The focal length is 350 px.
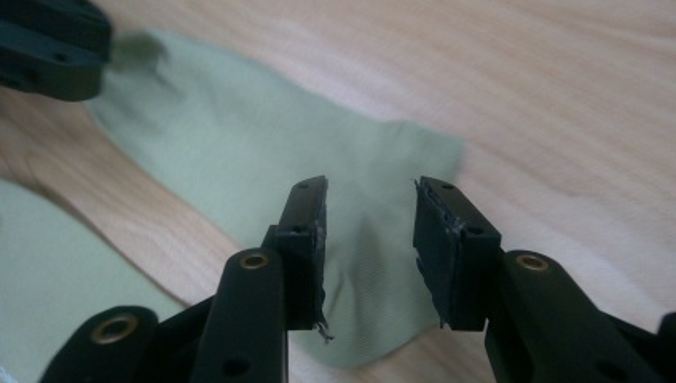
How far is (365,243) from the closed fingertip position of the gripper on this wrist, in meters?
0.030

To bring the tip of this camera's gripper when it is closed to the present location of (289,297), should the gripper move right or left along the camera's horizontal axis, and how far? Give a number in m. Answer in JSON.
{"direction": "left", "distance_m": 0.020}

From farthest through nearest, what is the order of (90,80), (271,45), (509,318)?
(271,45), (90,80), (509,318)

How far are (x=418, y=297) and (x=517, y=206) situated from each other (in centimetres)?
5.4

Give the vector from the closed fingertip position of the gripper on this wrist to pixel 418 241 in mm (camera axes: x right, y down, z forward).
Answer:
(15, 9, -9)

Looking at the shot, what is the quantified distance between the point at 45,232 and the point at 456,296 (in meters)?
0.172

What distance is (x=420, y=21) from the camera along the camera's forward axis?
16.9 cm

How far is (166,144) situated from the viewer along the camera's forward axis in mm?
160

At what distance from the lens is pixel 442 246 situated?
0.082m

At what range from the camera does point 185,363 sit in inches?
2.39

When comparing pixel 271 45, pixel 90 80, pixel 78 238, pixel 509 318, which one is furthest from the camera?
pixel 271 45

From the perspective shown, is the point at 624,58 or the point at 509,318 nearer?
the point at 509,318

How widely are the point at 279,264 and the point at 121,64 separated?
0.165 metres

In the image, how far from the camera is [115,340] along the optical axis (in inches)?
2.10

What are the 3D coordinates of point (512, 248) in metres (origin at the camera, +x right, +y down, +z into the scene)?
(0.068, 0.022, 0.133)

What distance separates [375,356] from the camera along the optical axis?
0.412ft

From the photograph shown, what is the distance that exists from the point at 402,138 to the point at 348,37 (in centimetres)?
6.0

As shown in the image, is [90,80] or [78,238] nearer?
[90,80]

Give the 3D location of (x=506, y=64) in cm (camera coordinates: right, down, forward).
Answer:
(7.7, -5.8, 15.8)

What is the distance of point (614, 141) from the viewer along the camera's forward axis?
0.143 m

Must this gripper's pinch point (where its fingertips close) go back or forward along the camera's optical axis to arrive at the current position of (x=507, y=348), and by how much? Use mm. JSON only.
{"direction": "back", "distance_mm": 48}

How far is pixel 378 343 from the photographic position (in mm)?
127

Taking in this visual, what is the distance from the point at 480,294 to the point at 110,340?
71mm

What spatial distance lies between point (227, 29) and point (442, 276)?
0.163m

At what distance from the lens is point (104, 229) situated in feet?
0.492

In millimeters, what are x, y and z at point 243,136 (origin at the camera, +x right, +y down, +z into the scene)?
(-43, -25, 158)

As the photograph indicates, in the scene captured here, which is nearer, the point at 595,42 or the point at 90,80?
the point at 90,80
